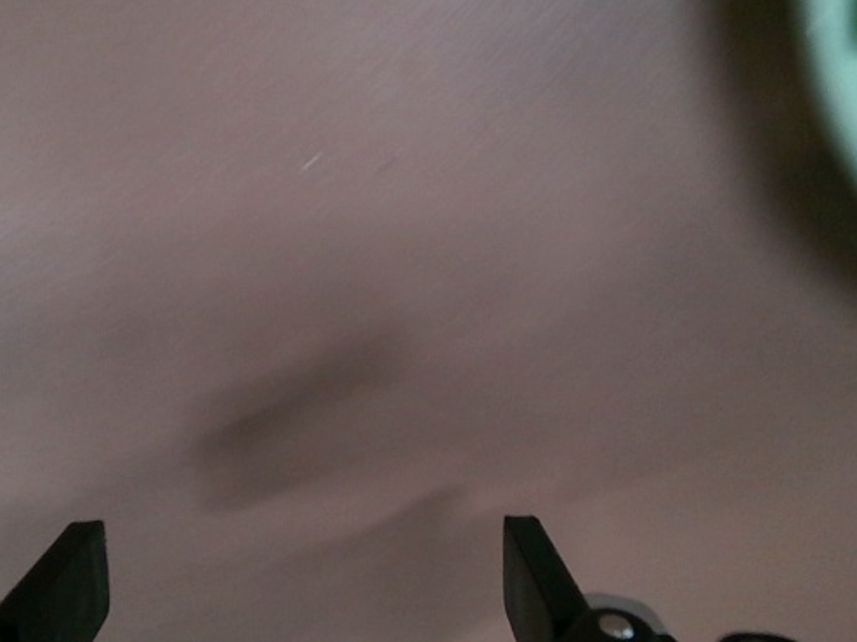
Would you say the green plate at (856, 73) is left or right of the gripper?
right
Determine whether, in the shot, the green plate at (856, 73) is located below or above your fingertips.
above
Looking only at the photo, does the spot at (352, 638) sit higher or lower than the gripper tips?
lower
